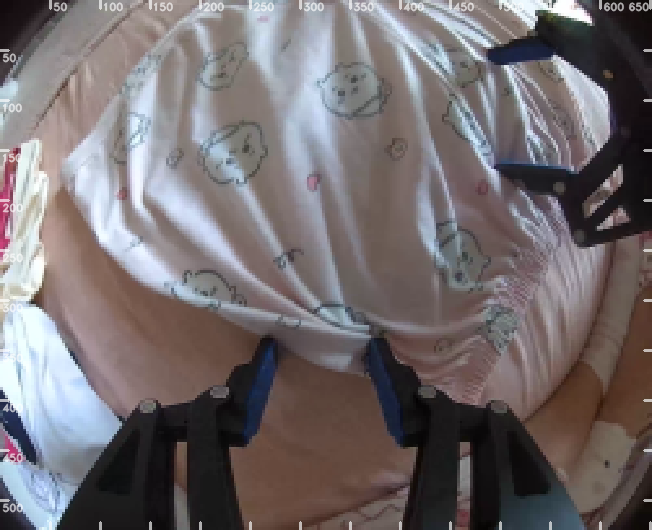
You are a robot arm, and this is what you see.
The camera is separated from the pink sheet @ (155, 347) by 12.9 cm.
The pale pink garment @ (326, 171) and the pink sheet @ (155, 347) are 14.3 cm apart.
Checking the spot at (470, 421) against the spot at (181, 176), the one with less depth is the spot at (470, 421).
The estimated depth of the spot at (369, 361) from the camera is 11.2 cm.
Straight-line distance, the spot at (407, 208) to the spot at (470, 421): 9.4 cm.
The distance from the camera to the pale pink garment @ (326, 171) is 11.1 cm.
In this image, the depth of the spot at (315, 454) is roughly 12.2 cm.
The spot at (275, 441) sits 12.4 cm from the camera.
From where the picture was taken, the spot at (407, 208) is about 11.1 cm away.
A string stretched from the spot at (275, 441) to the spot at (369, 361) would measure 7.7 cm.
